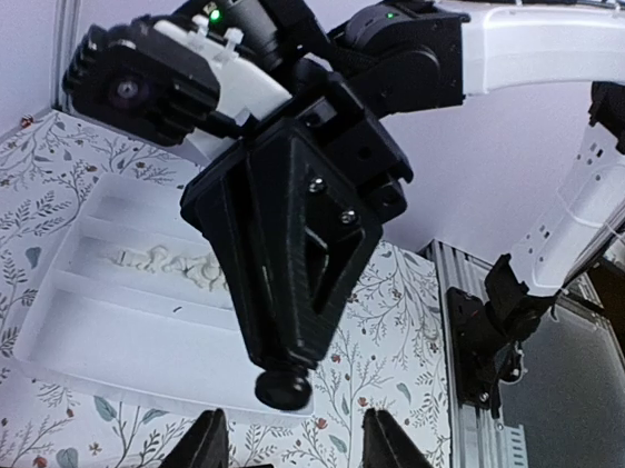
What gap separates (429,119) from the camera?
0.537 m

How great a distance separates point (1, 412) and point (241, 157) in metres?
0.298

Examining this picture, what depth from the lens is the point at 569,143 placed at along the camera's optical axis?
53.0 centimetres

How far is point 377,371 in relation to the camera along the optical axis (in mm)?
406

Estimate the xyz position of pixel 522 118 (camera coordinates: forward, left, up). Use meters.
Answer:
(0.518, -0.331, 0.181)

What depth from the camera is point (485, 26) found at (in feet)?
0.589

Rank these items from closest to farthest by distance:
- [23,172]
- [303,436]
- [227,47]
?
[227,47] → [303,436] → [23,172]

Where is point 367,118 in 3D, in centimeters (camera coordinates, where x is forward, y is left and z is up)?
(15.0, -2.3, 4.7)

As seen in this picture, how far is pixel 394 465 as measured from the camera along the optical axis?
2.65 inches

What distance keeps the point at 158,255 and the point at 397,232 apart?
0.421 meters

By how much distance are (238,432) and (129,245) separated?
228 millimetres

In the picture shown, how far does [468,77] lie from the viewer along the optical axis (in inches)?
7.80

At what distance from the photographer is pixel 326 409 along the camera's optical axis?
35.0 centimetres

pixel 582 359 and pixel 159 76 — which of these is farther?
pixel 582 359

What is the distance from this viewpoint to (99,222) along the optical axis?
0.365 meters

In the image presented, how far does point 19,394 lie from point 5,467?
0.234 feet

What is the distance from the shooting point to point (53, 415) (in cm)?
23.9

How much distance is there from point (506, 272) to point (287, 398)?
1.252ft

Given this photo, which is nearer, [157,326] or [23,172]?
[157,326]

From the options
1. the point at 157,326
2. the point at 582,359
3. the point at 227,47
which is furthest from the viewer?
the point at 582,359

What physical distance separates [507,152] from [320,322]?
1.841 ft

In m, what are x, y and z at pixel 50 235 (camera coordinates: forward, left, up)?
(0.361, 0.298, -0.001)

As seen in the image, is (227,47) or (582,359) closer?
(227,47)
